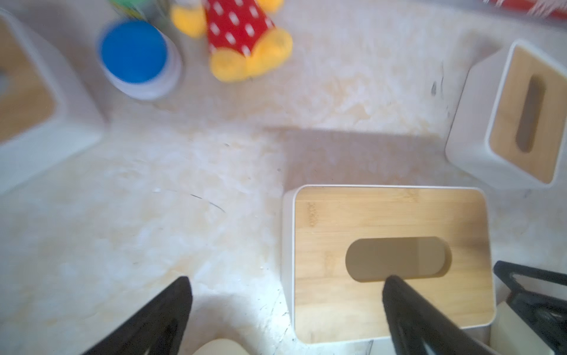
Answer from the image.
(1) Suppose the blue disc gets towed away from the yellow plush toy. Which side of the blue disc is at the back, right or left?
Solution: right
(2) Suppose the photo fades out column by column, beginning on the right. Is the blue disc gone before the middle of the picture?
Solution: no
